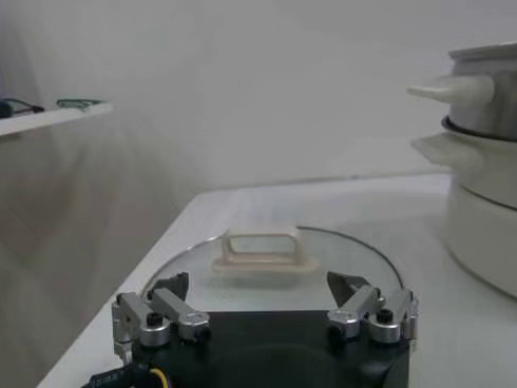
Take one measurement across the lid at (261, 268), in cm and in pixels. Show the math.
Actual size ≈ 28.3 cm
Edges: (158, 271), (392, 266)
Size in the image = √((392 - 158)² + (271 - 266)²) = 234 px
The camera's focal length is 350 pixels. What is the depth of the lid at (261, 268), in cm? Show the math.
Depth = focal length × actual size / size in the image = 350 × 28.3 / 234 = 42.3 cm
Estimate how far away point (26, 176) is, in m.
0.811
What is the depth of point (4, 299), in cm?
95.9
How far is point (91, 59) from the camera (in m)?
0.696
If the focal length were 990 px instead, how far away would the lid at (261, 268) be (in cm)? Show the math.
Depth = focal length × actual size / size in the image = 990 × 28.3 / 234 = 119.7 cm
